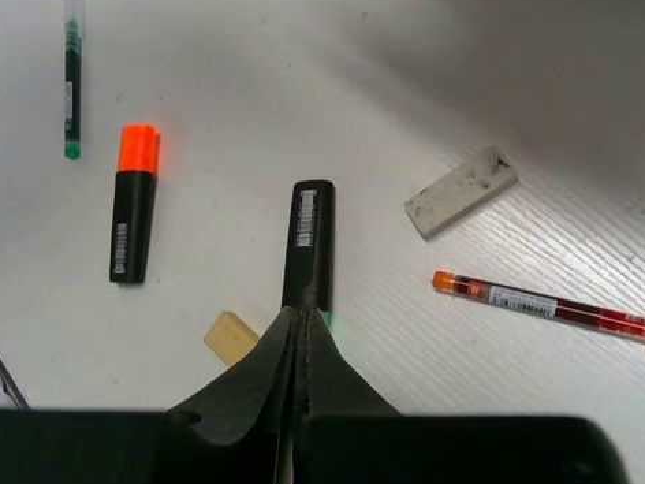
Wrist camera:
The surface at (96, 373) is farther from the camera than the surface at (621, 280) by 4.4 inches.
The surface at (32, 372) lies at roughly 14.7 inches from the camera.
distance from the surface at (96, 373) to the surface at (287, 146) is roughly 7.7 inches
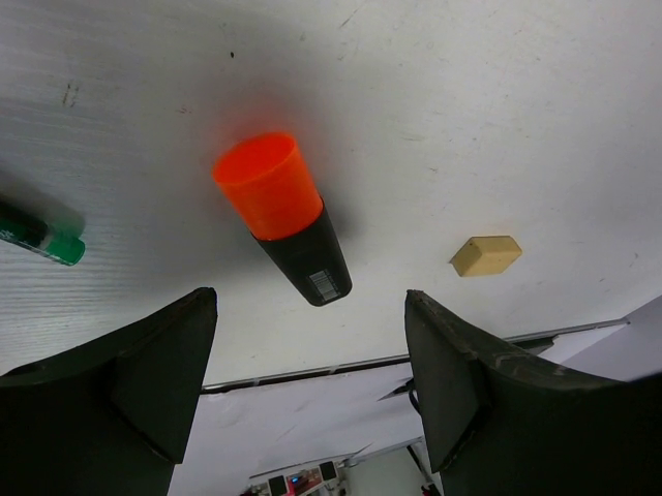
The surface at (628, 327) is farther from the camera than the surface at (371, 222) by 16.3 inches.
The surface at (209, 100) lies at roughly 4.2 inches from the camera.
distance from the surface at (371, 222) to the surface at (209, 100) is roughly 3.6 inches
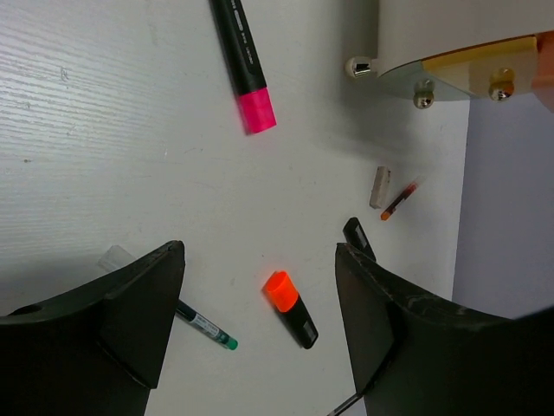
The surface at (266, 224) is farther from the camera than the surface at (86, 354) by 9.5 inches.
The surface at (245, 171) lies at roughly 11.4 inches from the camera.
distance from the surface at (383, 224) to the surface at (86, 354) is roughly 18.0 inches
